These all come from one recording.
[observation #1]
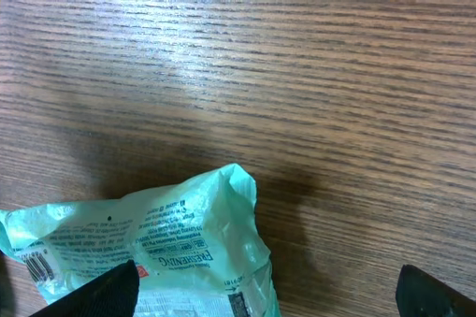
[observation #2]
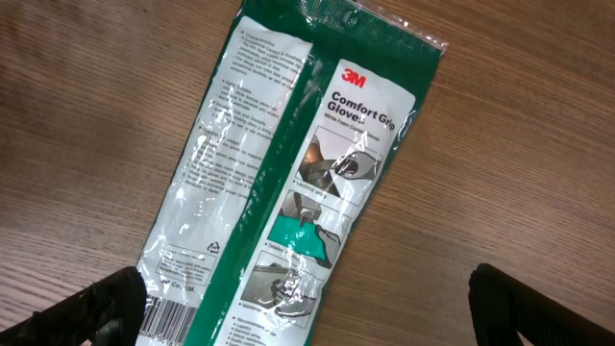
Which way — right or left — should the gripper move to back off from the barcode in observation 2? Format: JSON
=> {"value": "right"}
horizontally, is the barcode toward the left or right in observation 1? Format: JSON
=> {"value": "left"}
